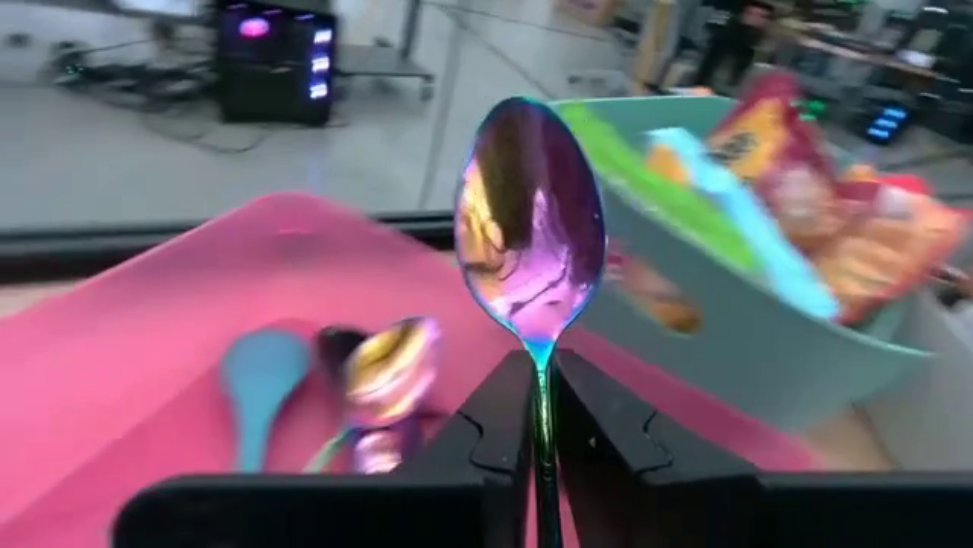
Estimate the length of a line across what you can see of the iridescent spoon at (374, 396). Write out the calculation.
Physical size ≈ 3.1 cm
Edges: (342, 385), (414, 411)
Size in the image = √((414 - 342)² + (411 - 385)²) = 77 px
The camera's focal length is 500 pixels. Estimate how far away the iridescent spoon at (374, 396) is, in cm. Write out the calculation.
Distance from the camera = focal length · physical size / size in the image = 500 · 3.1 / 77 = 20.1 cm
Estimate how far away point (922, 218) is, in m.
0.276
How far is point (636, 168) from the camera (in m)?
0.201
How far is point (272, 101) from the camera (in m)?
2.048
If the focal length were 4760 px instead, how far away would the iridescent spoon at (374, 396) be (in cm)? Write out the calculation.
Distance from the camera = focal length · physical size / size in the image = 4760 · 3.1 / 77 = 191.6 cm
